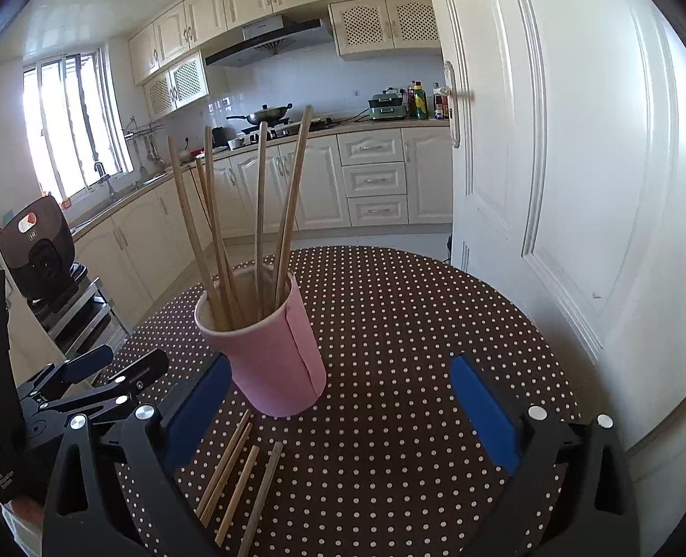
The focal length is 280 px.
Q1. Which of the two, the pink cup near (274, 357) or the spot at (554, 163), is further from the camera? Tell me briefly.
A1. Farther: the spot at (554, 163)

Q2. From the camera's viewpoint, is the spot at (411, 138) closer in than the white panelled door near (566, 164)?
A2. no

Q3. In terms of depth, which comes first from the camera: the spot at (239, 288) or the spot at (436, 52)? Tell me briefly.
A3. The spot at (239, 288), it seems.

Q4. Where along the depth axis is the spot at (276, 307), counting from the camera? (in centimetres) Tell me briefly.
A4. It's about 20.0cm away.

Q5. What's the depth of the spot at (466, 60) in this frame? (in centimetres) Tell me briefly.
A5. 43.4cm or so.

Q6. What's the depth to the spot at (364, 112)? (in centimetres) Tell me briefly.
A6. Around 177.8cm.

